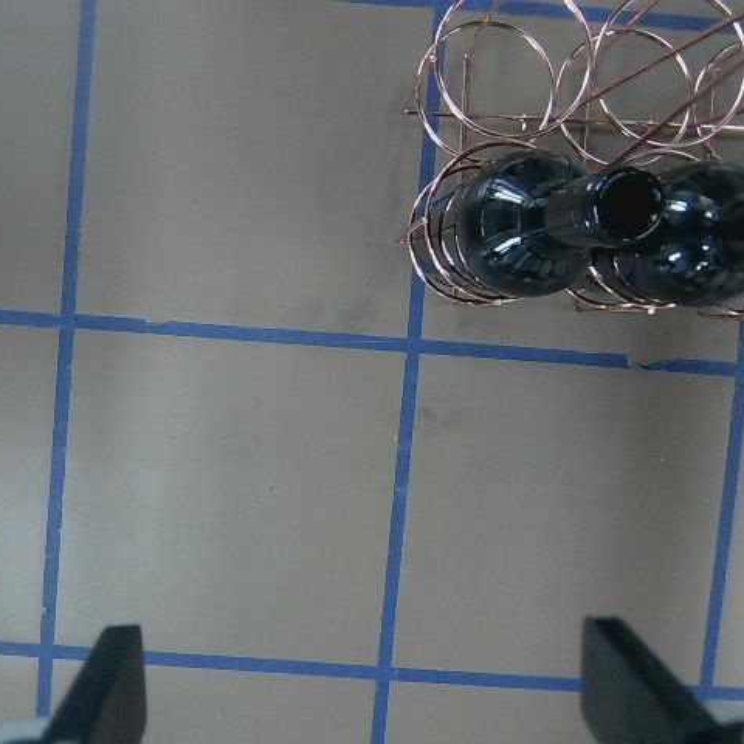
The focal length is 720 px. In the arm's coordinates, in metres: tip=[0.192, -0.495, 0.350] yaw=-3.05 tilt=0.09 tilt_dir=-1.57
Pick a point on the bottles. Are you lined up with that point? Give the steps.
Bottles: pixel (510, 233)
Spot straight below the gripper: (319, 451)
Error right in the picture ≈ 0.085 m
Error up in the picture ≈ 0.121 m
Picture right, in the arm's axes = (cos(yaw), sin(yaw)) = (cos(-3.05), sin(-3.05)) = (-0.996, -0.091)
Picture up, in the arm's axes = (-sin(yaw), cos(yaw)) = (0.091, -0.996)
Move = error right × picture right + error up × picture up = 0.085 × (-0.996, -0.091) + 0.121 × (0.091, -0.996) = (-0.074, -0.128) m
New position = tip + move = (0.192, -0.495) + (-0.074, -0.128) = (0.118, -0.623) m
Length of the move = √((-0.074)² + (-0.128)²) = 0.148 m
Lined up (within 0.02 m)? 0.148 ≥ 0.02, so no
